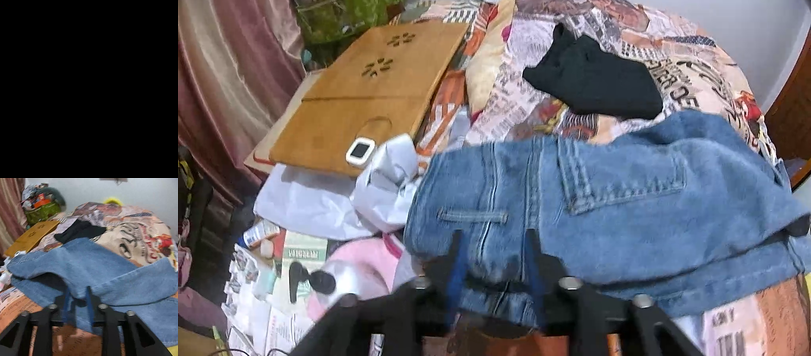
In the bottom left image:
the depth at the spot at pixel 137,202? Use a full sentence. The distance from the camera to the spot at pixel 137,202 comes out to 38.5in.
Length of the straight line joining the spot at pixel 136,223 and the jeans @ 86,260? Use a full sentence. Going straight from the spot at pixel 136,223 to the jeans @ 86,260 covers 17.2in.
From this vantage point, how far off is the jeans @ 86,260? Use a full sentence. Judging by eye, the jeans @ 86,260 are 8.9in from the camera.
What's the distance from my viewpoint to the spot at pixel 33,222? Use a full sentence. The spot at pixel 33,222 appears at a camera distance of 54.1in.
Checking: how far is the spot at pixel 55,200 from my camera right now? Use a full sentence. The spot at pixel 55,200 lies at roughly 49.0in from the camera.
